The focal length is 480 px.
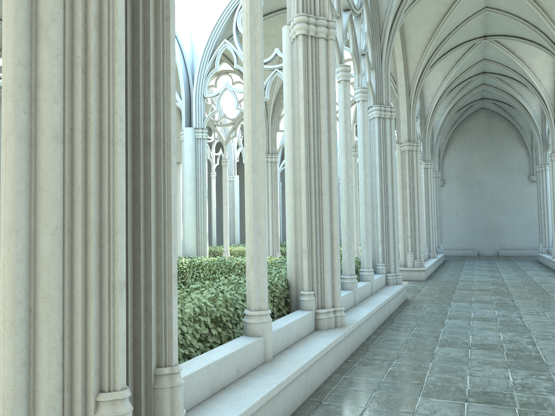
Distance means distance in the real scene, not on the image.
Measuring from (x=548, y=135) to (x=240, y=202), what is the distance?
57.9 ft

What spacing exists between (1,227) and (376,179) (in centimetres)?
852

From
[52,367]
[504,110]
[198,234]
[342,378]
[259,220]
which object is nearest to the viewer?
[52,367]

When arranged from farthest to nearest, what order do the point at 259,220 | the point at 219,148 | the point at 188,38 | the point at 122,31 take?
the point at 219,148
the point at 188,38
the point at 259,220
the point at 122,31

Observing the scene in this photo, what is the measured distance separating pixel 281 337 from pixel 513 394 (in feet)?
7.03

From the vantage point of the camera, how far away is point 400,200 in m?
14.4

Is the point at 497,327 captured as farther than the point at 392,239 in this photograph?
No

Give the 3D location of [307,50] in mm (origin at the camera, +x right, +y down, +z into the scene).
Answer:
(352, -1876, 5725)

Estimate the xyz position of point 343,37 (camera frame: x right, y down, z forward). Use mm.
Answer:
(1043, -2709, 7613)

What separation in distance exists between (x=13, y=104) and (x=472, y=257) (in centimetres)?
2513

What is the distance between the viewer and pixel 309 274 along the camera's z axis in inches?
219

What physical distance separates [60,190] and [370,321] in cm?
558

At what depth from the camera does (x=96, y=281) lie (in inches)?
84.6

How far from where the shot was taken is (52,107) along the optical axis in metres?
2.12

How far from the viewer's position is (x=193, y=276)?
34.6ft

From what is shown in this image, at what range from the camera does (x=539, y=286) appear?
474 inches

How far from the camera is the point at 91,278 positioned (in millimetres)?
2137

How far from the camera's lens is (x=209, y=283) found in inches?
227

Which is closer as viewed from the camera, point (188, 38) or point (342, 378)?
point (342, 378)

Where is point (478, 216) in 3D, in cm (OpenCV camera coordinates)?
(1058, 44, 2533)

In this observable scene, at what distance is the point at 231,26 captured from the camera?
12260 mm

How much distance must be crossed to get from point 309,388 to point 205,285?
6.04 ft

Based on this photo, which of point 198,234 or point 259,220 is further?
point 198,234
